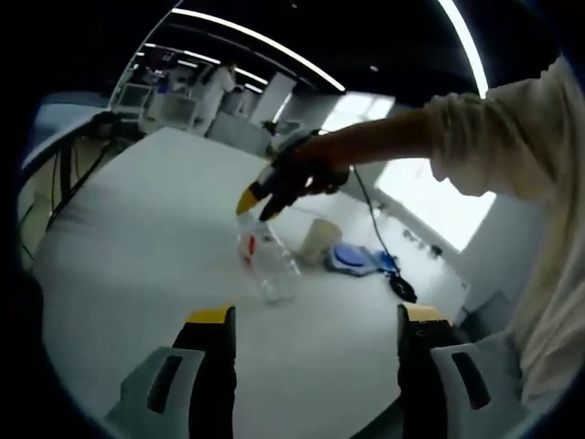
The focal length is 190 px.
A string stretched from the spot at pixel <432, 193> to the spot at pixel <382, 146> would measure 101.3 inches.
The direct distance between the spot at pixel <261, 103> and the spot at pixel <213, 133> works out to 179.7 inches.
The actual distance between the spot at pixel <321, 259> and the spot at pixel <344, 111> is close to 173.4 inches.
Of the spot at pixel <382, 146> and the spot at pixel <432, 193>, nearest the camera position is the spot at pixel <382, 146>.
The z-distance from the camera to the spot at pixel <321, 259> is 17.1 inches.
